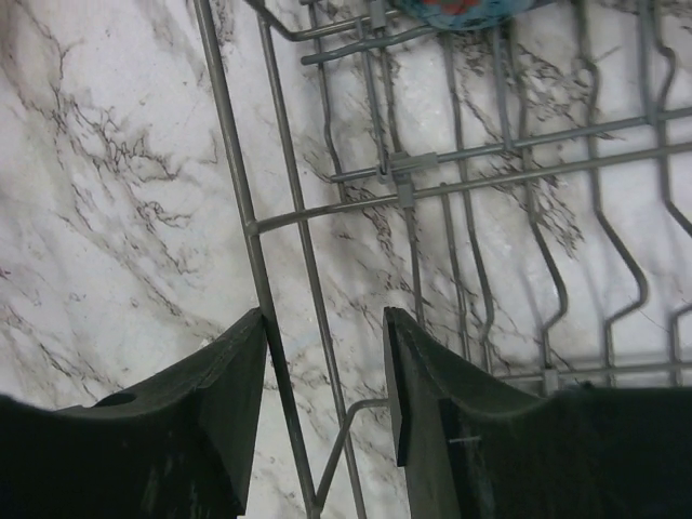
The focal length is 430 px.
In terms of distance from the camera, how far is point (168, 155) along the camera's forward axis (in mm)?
240

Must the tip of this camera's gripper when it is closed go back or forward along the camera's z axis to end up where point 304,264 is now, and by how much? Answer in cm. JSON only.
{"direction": "forward", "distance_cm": 8.7}

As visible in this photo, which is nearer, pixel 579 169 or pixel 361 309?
pixel 579 169

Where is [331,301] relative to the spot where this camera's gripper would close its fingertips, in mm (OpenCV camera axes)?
(-4, 2, 88)

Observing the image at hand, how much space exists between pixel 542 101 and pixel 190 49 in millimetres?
182

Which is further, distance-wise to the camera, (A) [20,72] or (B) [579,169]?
(A) [20,72]

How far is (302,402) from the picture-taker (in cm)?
25.4

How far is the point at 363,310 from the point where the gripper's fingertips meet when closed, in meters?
0.09

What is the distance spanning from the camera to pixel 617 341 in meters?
0.21

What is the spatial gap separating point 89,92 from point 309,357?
0.20 m

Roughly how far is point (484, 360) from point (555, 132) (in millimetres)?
120

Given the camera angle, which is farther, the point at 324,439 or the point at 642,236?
the point at 324,439

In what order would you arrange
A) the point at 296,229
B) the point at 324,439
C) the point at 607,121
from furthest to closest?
the point at 324,439 → the point at 296,229 → the point at 607,121

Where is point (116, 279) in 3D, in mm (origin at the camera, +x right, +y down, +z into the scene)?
(-146, 11, 264)

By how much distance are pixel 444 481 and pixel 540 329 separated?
17.0 cm

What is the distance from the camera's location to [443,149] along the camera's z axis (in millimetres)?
210

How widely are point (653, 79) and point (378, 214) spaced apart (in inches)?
5.40

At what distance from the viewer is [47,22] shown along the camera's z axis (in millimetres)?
239

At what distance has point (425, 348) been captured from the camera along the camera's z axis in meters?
0.10

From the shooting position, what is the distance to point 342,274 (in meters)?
0.23

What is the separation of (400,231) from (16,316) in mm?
268

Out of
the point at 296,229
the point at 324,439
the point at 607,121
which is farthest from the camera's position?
the point at 324,439

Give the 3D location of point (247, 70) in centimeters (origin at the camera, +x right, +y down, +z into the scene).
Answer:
(-5.4, -10.1, 22.2)

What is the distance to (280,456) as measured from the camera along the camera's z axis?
0.27 metres

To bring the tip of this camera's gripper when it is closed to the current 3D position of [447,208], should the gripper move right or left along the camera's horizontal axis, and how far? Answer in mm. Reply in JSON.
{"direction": "right", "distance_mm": 55}

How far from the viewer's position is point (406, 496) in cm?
25.2

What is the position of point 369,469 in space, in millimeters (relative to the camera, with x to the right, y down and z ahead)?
(12, 125, 254)
